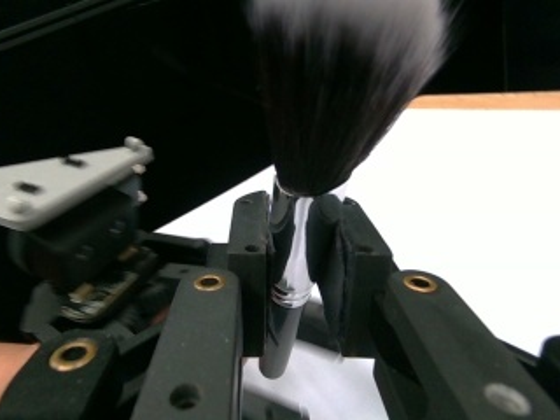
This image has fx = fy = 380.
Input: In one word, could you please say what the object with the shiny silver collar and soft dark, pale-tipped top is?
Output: Brush
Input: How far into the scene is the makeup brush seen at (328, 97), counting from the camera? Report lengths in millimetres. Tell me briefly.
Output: It's roughly 68 millimeters from the lens.
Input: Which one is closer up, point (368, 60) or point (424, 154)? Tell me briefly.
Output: Point (368, 60), it seems.
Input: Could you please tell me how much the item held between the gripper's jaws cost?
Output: I'm sorry, but I can't tell its price from the photo.
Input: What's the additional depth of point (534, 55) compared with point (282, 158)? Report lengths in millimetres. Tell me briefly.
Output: Point (534, 55) is 1200 millimeters farther back.
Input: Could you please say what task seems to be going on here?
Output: The gripper seems to be holding a brush upright over a white surface, perhaps to pick it up or move it.
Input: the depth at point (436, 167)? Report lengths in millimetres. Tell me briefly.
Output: 392 millimeters from the camera.
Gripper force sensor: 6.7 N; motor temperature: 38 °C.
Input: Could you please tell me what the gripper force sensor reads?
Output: The gripper force sensor reads 6.7 N.
